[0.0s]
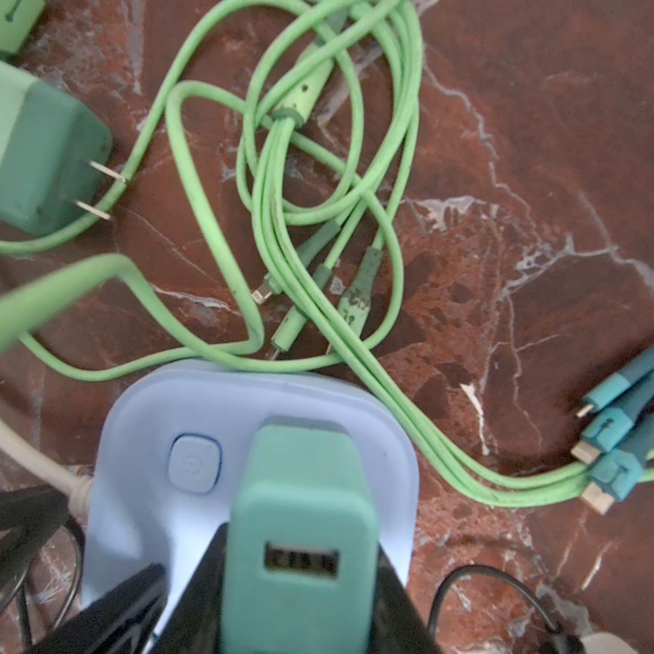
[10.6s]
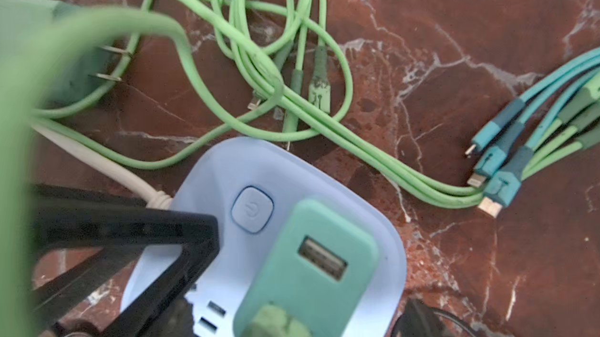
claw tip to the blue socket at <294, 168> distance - 5.2 cm
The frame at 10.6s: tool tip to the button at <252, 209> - 4.4 cm
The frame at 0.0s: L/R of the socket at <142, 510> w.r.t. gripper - left
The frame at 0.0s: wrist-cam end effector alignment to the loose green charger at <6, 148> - 8.2 cm left, 8.3 cm up
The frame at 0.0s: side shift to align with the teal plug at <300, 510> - 0.3 cm right
